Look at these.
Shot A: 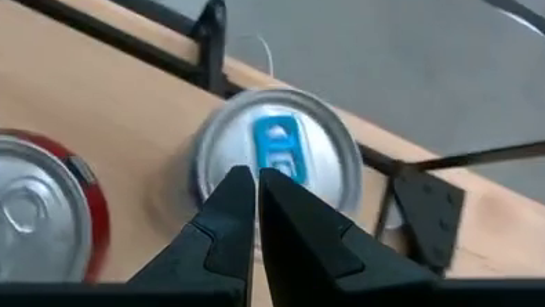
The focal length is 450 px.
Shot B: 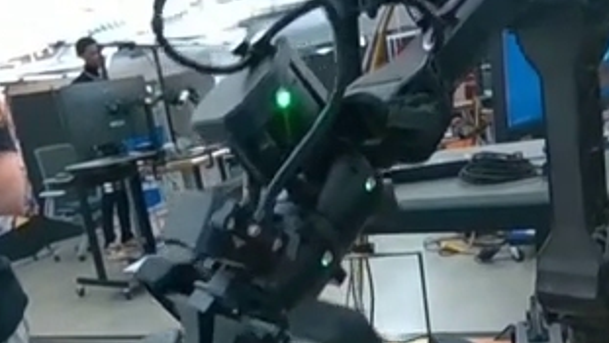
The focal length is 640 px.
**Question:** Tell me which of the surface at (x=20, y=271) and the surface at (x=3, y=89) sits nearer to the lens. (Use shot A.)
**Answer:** That would be the surface at (x=20, y=271).

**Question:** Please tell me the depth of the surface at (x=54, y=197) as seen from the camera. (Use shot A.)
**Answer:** Estimated at 0.12 m.

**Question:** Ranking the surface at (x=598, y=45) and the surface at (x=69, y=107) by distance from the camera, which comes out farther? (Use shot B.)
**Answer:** The surface at (x=69, y=107), by depth.

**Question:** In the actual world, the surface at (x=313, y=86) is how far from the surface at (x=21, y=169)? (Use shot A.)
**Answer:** It comes to 1.18 m.

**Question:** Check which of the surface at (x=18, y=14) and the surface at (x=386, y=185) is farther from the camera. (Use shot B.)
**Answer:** That's the surface at (x=18, y=14).

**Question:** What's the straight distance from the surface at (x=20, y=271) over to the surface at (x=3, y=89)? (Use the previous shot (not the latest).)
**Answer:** Looks like 0.15 m.

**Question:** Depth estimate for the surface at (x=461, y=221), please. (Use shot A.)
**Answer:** I'd say 0.37 m.

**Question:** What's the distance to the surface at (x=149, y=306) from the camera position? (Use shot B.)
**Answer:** Close to 3.94 m.

